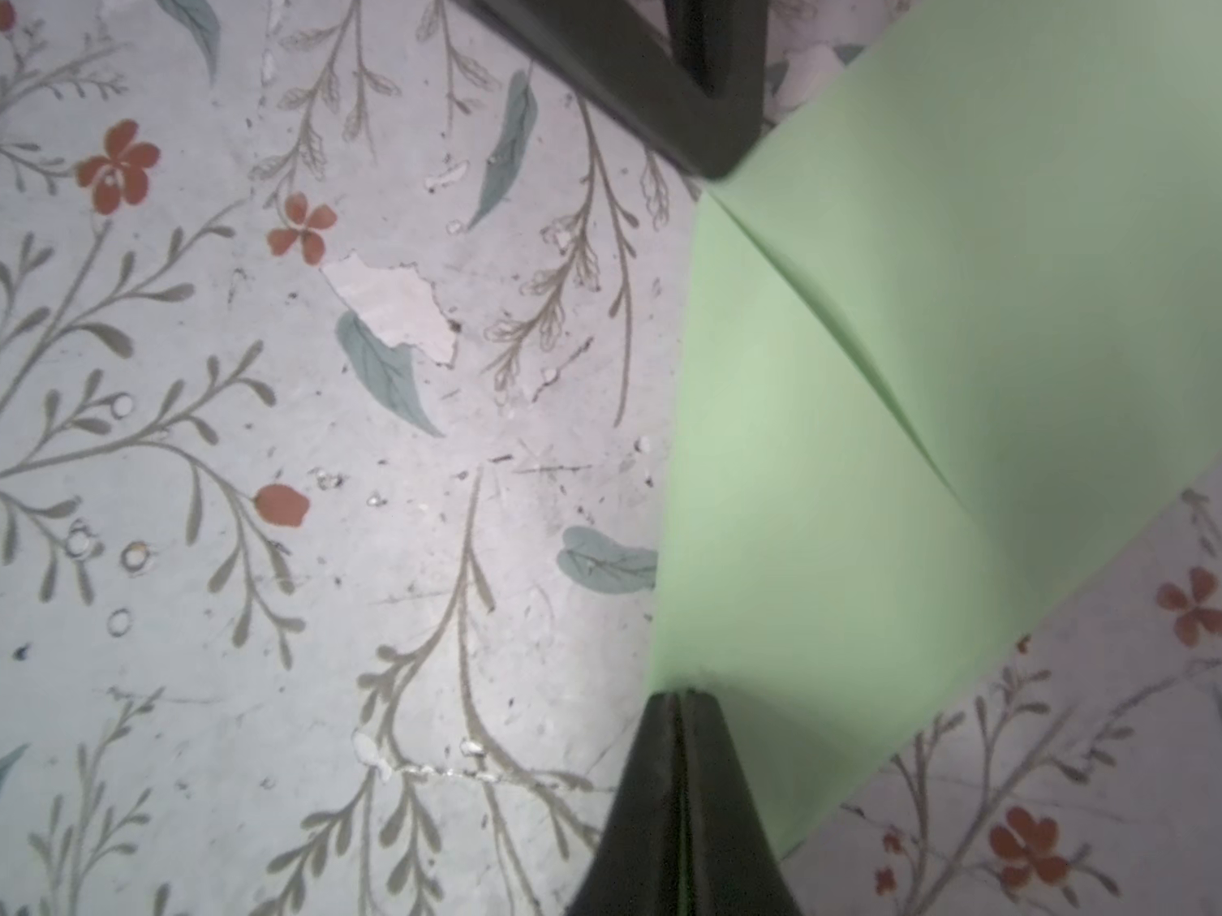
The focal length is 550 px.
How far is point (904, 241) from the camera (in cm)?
10.7
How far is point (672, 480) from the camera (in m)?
0.104
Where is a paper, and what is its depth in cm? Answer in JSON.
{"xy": [1097, 204], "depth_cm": 10.6}
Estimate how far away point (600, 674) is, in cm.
10.0
